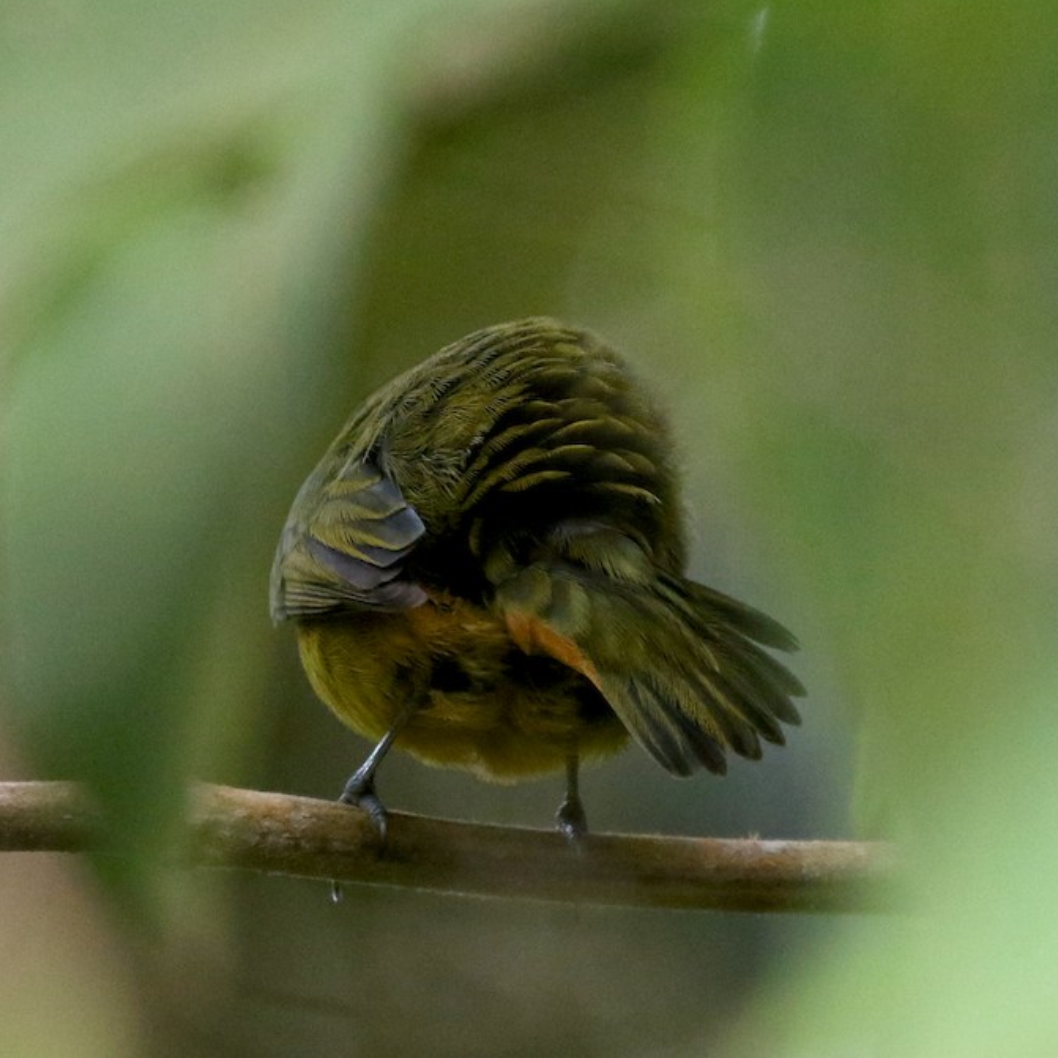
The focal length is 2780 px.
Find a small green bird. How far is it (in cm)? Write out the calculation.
Pixel: (517, 576)
Edge pixels: (344, 432), (756, 757)
Size in the image = √((756 − 344)² + (757 − 432)²) = 525 px
True size ≈ 5.8 cm
Depth = focal length × true size / size in the image = 2780 × 5.8 / 525 = 30.7 cm
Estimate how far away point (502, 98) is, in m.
0.216
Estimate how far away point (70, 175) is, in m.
0.161
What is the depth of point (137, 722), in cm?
15.5
